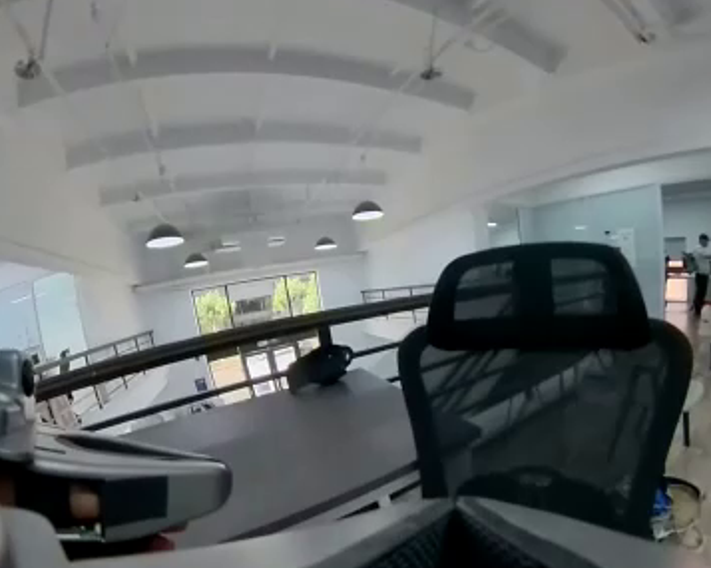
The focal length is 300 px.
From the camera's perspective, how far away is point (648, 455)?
0.289m

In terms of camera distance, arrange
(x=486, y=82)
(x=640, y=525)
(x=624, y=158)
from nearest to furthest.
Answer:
1. (x=640, y=525)
2. (x=624, y=158)
3. (x=486, y=82)

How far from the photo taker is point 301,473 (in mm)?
570

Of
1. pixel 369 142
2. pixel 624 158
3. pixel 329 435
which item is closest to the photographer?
pixel 329 435

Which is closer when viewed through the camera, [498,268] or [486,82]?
[498,268]

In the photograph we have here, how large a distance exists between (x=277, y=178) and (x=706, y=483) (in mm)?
6746

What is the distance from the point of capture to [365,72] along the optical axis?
3.776 meters

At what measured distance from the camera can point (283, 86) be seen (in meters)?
3.912

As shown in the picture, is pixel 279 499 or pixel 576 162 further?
pixel 576 162

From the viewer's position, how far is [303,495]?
1.602 ft

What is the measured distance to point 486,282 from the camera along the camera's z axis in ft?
1.556

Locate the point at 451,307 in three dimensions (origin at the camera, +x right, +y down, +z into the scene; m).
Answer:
(0.154, 0.037, 0.489)

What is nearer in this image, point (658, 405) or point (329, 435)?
point (658, 405)

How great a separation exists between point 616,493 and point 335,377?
3.366 ft

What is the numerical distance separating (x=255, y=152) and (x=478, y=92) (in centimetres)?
349.5

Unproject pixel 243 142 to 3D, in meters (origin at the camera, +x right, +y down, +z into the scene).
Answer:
(-1.733, -2.117, 4.766)

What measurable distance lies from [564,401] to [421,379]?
0.860ft

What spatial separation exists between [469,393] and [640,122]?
12.419ft

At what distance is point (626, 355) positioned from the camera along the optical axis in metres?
0.341

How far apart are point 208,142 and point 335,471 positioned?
200.99 inches

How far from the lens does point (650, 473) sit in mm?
279

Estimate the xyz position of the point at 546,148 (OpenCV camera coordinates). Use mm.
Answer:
(2286, -1880, 3385)

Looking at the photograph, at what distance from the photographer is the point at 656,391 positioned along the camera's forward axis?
30.3 cm
